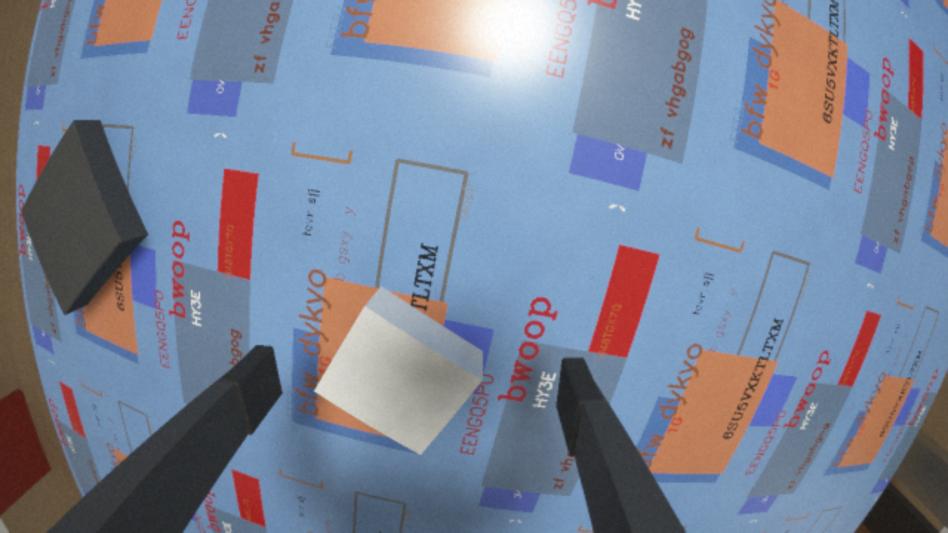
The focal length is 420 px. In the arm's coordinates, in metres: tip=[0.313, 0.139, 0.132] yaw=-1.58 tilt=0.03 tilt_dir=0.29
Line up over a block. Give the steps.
Block: at (402, 372)
Where the gripper would land: (433, 316)
Offset right in the picture: about -0.010 m
Offset up in the picture: about -0.015 m
Picture right, in the arm's axes = (cos(yaw), sin(yaw)) = (cos(-1.58), sin(-1.58)) = (-0.009, -1.000)
Picture up, in the arm's axes = (-sin(yaw), cos(yaw)) = (1.000, -0.009)
Move = offset right * picture right + offset up * picture up = -0.010 * (-0.009, -1.000) + (-0.015) * (1.000, -0.009) = (-0.015, 0.010) m
New position = tip + move = (0.313, 0.139) + (-0.015, 0.010) = (0.298, 0.149) m
Length of the move = sqrt((-0.015)^2 + 0.010^2) = 0.018 m
Already lined up (within 0.02 m)? 0.018 < 0.02, so yes
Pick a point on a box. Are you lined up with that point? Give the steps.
Box: at (82, 216)
Where the gripper would land: (433, 316)
Offset right in the picture: about -0.193 m
Offset up in the picture: about 0.053 m
Picture right, in the arm's axes = (cos(yaw), sin(yaw)) = (cos(-1.58), sin(-1.58)) = (-0.009, -1.000)
Picture up, in the arm's axes = (-sin(yaw), cos(yaw)) = (1.000, -0.009)
Move = offset right * picture right + offset up * picture up = -0.193 * (-0.009, -1.000) + 0.053 * (1.000, -0.009) = (0.055, 0.193) m
New position = tip + move = (0.313, 0.139) + (0.055, 0.193) = (0.368, 0.332) m
Length of the move = sqrt(0.055^2 + 0.193^2) = 0.201 m
Lined up (within 0.02 m)? 0.201 >= 0.02, so no
